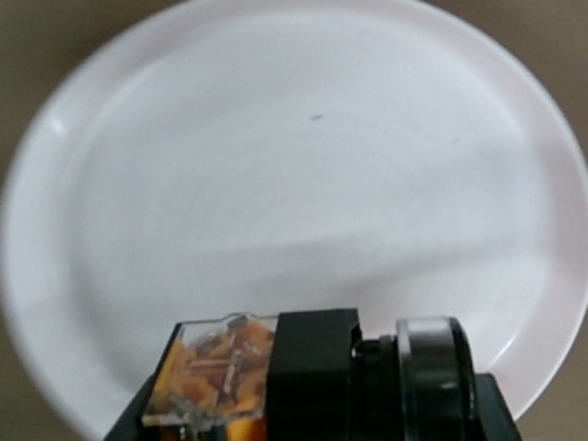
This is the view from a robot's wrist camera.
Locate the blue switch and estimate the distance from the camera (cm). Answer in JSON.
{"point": null, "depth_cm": null}

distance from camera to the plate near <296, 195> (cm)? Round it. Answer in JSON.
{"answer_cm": 21}

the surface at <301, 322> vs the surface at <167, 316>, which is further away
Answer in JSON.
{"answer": "surface at <167, 316>"}

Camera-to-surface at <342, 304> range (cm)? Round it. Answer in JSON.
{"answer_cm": 23}

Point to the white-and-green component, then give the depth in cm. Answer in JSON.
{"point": null, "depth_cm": null}

